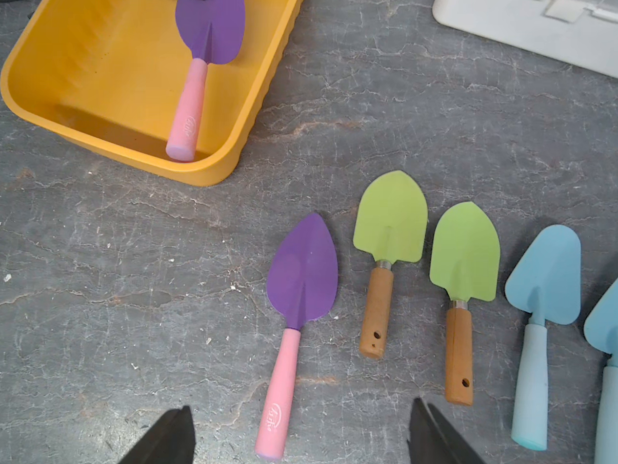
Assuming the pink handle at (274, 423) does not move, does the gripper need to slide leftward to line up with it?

yes

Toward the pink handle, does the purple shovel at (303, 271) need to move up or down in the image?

down

